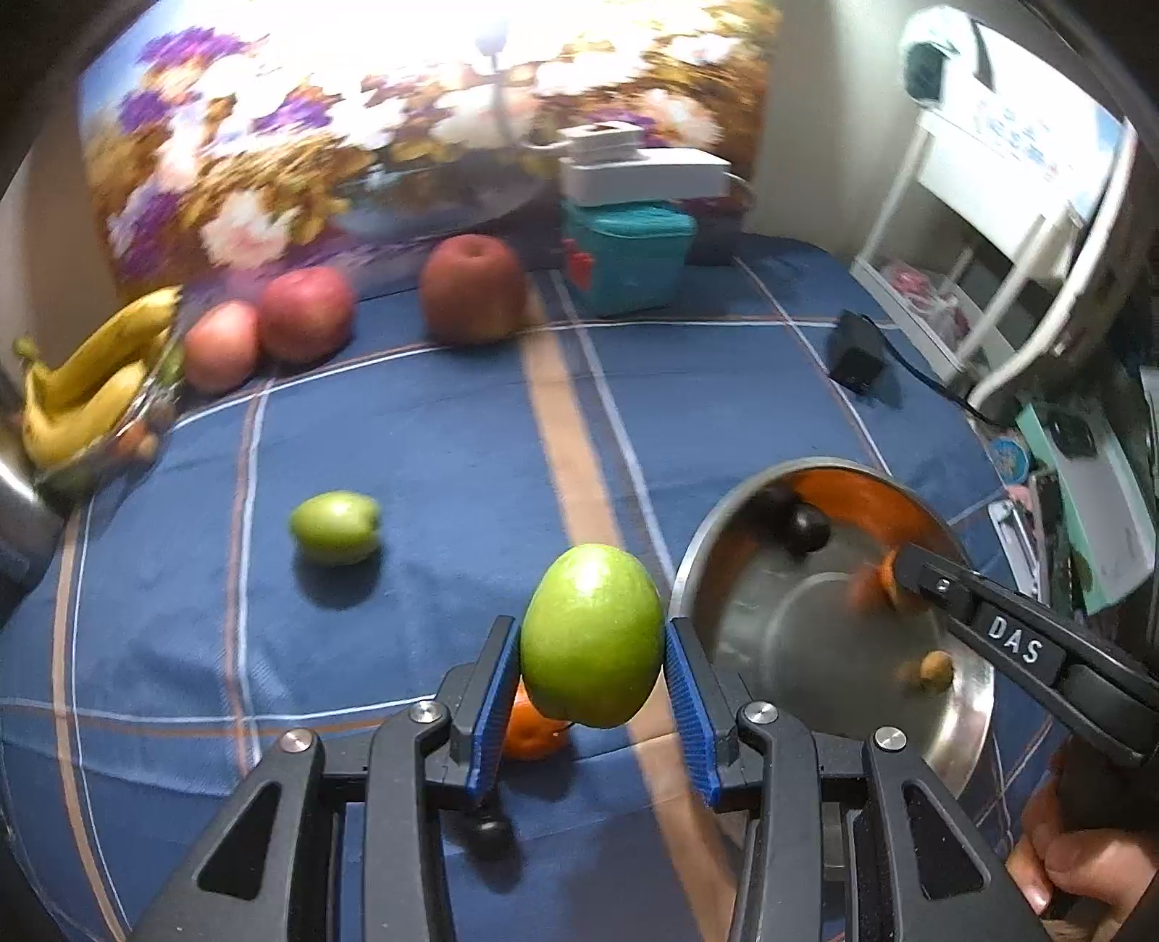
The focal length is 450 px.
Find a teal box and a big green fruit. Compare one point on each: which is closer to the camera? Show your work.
Teal box: pixel (625, 250), depth ~ 26.1 cm
Big green fruit: pixel (593, 622), depth ~ 10.3 cm
Comparison: 10.3 < 26.1
Answer: big green fruit
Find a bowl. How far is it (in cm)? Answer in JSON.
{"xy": [770, 616], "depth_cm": 21.8}
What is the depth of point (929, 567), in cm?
13.0
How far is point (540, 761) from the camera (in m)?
0.17
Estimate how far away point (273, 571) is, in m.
0.20
